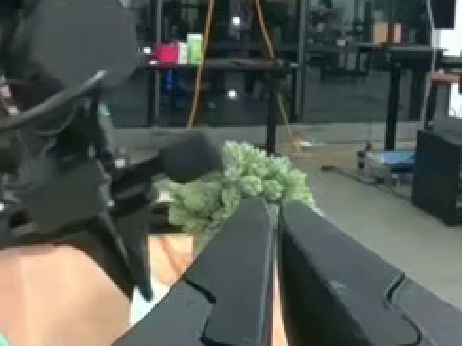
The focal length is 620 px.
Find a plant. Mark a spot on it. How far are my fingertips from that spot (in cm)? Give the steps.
Where the fingertips would meet: at (289, 222), depth ≈ 10.9 cm
Plant: at (262, 176), depth ≈ 59.1 cm
Forward = object depth − fingertip depth = 59.1 − 10.9 = 48.2 cm
Right of the fingertips ≈ 2.1 cm
Down from the fingertips ≈ 3.8 cm
Distance = √(forward² + right² + down²) = √(48.2² + 2.1² + 3.8²) = 48.4 cm
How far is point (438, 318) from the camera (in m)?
0.065
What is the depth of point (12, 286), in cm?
61.3
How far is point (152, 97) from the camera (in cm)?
485.2
